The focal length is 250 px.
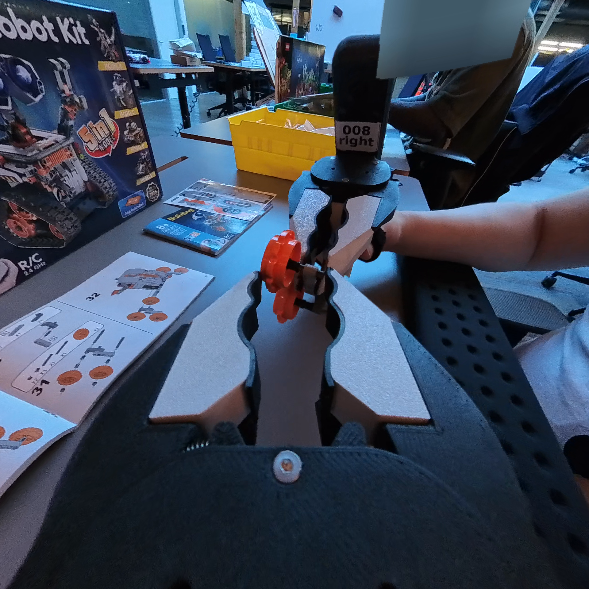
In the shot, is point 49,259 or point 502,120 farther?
point 502,120

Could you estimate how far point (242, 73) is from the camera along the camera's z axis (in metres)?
3.843

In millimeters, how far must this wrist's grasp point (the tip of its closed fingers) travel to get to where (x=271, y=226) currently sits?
279

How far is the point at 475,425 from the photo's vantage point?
0.199 ft

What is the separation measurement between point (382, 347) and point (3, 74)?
37.9cm

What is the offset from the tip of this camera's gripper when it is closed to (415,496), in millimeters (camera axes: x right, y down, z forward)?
(23, 52, -107)

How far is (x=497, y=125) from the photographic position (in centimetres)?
87.6

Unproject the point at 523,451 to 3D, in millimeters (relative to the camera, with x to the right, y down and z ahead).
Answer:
(161, 110, 174)

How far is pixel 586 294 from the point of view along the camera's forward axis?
1.600 metres

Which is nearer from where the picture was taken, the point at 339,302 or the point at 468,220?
the point at 339,302

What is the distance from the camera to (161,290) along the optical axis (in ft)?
0.920

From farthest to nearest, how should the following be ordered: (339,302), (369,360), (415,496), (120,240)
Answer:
(120,240), (339,302), (369,360), (415,496)

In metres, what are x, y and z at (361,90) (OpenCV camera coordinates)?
(0.051, -0.154, 0.187)

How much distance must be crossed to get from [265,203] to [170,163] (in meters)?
0.301

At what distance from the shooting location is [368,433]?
0.213 ft

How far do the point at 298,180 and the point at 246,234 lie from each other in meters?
0.177

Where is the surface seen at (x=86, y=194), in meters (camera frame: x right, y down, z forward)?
(-0.262, -0.126, 0.310)

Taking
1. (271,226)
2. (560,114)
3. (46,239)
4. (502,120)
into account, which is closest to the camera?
(46,239)

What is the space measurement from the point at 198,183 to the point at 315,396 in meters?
0.482

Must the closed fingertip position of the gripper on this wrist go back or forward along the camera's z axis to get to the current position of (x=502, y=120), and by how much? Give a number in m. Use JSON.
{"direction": "forward", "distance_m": 0.724}

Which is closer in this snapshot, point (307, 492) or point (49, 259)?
point (307, 492)

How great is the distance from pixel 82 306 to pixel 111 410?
25.3cm

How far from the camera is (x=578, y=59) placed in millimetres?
740

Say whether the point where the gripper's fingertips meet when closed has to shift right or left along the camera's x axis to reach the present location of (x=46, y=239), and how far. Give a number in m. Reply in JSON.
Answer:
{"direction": "left", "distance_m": 0.282}

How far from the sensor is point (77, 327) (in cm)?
23.1

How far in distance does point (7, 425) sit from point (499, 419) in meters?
0.347

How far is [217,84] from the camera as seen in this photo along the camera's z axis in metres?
3.887
